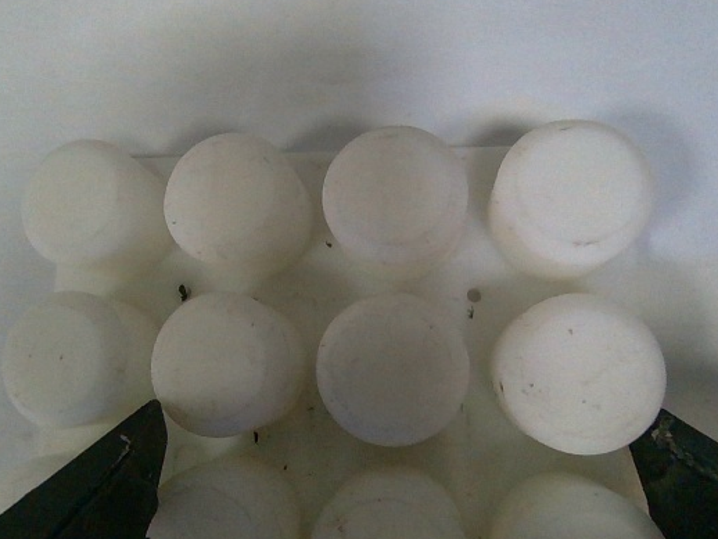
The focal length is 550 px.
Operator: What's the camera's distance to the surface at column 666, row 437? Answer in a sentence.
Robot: That's 8.9 cm.
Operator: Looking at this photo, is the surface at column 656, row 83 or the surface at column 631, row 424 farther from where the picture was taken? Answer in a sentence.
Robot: The surface at column 656, row 83 is farther.
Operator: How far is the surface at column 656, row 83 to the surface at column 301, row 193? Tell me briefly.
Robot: Roughly 7.4 cm in a straight line.
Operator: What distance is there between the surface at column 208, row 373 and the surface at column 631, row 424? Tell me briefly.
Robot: About 6.6 cm.
